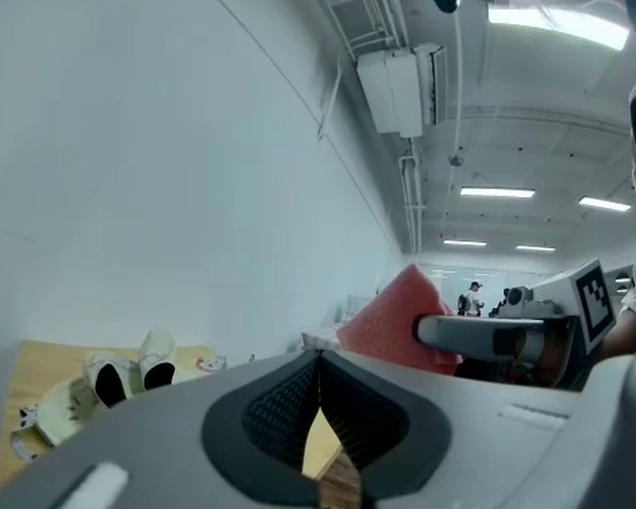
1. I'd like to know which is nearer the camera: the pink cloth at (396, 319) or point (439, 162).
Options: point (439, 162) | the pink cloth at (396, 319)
the pink cloth at (396, 319)
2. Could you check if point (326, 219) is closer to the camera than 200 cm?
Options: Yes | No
Yes
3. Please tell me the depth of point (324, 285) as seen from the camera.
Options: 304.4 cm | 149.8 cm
149.8 cm
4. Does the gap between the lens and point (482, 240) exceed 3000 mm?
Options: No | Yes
Yes
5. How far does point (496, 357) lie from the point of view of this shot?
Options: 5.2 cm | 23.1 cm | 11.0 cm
11.0 cm
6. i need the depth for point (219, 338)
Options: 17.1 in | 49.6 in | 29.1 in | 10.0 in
29.1 in
